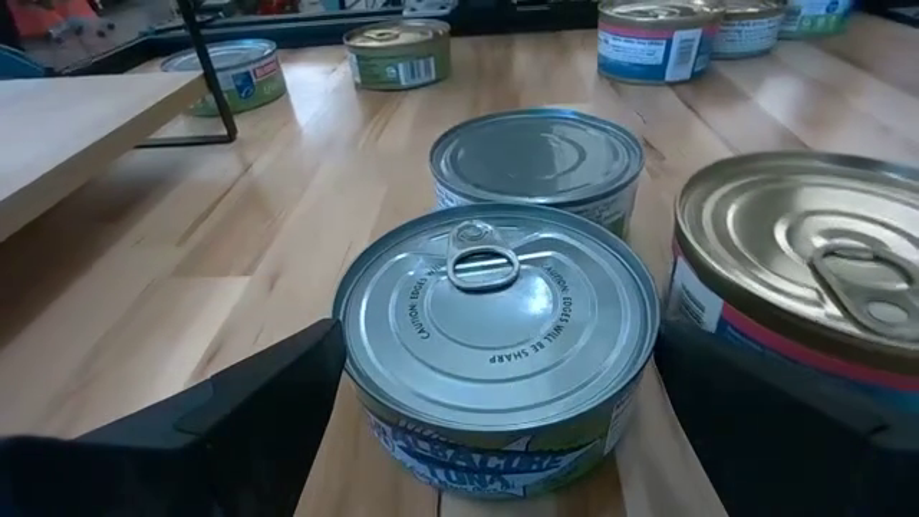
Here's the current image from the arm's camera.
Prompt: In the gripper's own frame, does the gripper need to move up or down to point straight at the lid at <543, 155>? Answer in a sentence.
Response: For pointing at the lid at <543, 155>, the required vertical shift in the end effector's frame is up.

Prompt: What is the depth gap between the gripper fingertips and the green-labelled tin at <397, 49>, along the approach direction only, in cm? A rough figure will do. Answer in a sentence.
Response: The axial distance from the jaws to the green-labelled tin at <397, 49> is 27 cm.

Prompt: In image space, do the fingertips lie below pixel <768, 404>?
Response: No.

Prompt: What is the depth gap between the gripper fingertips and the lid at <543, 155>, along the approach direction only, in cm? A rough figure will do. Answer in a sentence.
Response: The axial distance from the jaws to the lid at <543, 155> is 8 cm.

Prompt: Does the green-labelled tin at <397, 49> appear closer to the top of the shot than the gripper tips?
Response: Yes.

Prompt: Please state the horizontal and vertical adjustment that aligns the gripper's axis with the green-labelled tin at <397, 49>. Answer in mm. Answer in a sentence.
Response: The sideways and vertical offset from the gripper's axis to the green-labelled tin at <397, 49> is 59 mm left and 86 mm up.

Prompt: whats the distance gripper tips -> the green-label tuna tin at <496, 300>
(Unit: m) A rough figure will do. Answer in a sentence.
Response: The gap from the gripper tips to the green-label tuna tin at <496, 300> is around 0.01 m.

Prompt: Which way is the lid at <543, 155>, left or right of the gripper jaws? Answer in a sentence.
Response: In this image, the lid at <543, 155> sits on the gripper's right.

